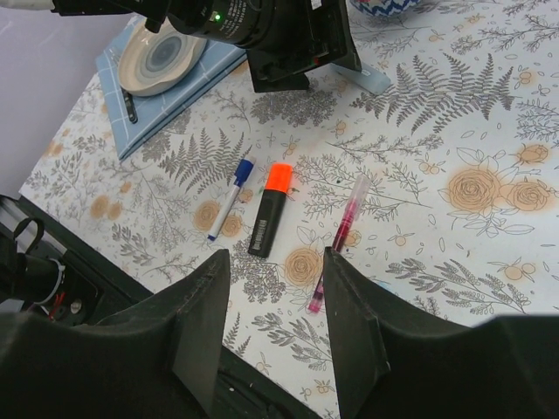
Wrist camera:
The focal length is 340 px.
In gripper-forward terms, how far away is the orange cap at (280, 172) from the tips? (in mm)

198 mm

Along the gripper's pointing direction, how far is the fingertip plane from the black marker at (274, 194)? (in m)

0.174 m

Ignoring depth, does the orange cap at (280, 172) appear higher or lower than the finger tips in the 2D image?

higher

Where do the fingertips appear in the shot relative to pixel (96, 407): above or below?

above

